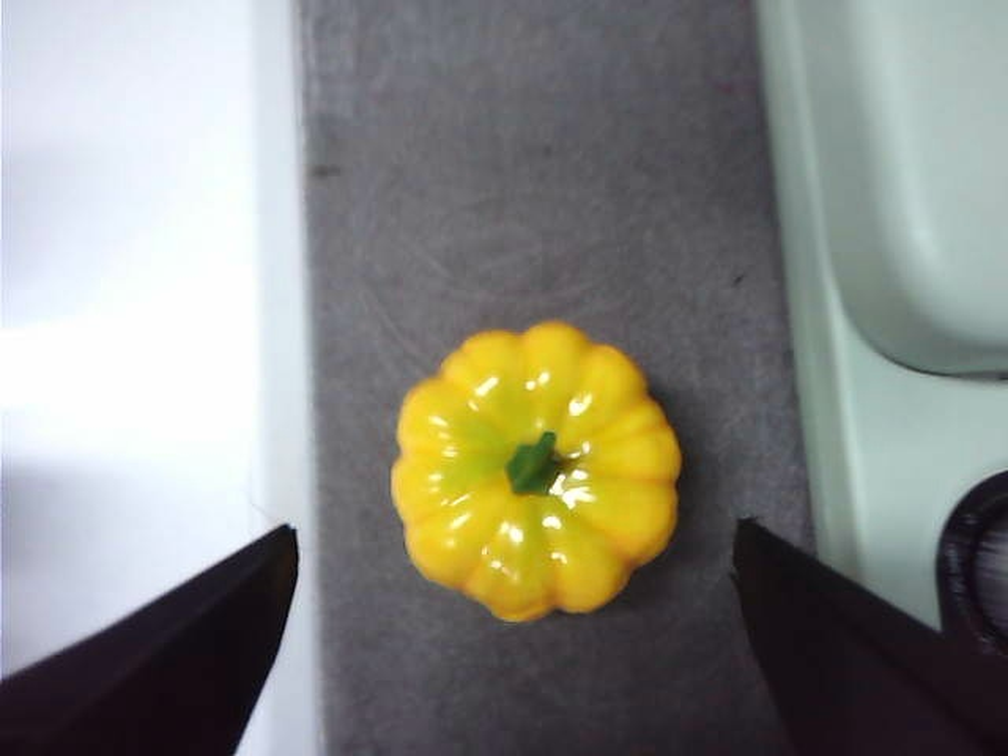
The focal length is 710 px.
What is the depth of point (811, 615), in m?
0.094
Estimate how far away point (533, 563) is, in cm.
17.4
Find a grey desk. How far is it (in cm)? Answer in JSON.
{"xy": [520, 189], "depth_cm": 24.0}
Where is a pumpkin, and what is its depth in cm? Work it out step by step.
Position in the image: (536, 466)
Edge pixels: (393, 491), (679, 451)
Size in pixels = sqrt((679 - 393)^2 + (491 - 451)^2) = 289 px
True size ≈ 7.4 cm
Depth = focal length * true size / size in pixels = 710 * 7.4 / 289 = 18.2 cm
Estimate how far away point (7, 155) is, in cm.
24.2
